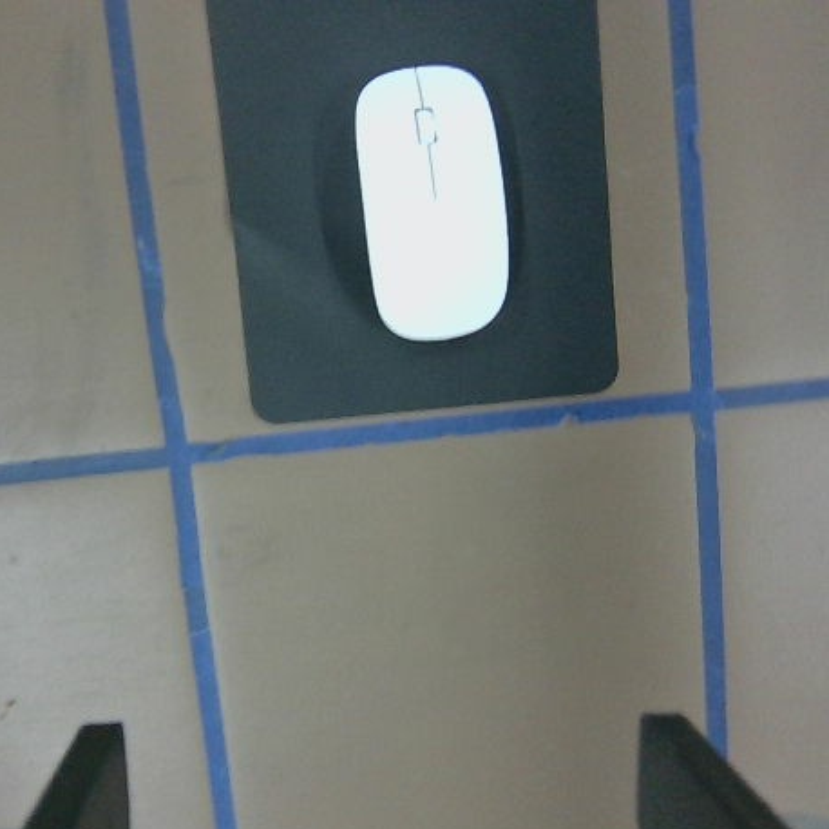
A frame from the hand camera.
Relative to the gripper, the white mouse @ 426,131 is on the right.
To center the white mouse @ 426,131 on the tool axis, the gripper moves 1 inch to the right and 6 inches up.
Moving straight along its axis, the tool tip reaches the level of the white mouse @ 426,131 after 8 inches.
